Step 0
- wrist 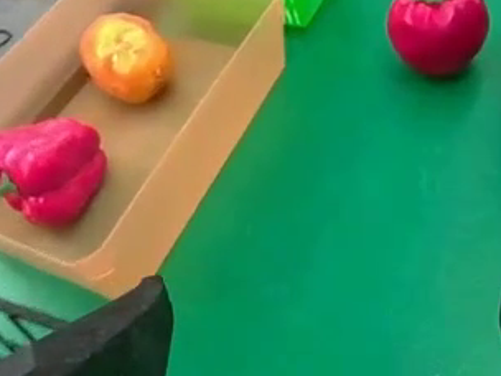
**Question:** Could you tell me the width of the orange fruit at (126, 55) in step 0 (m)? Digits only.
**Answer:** 0.064

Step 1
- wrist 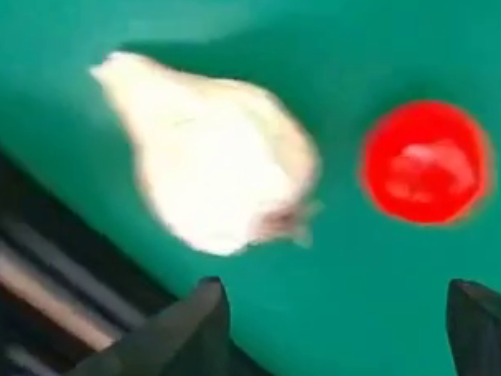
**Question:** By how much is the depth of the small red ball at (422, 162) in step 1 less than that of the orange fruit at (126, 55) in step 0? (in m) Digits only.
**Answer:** 0.267

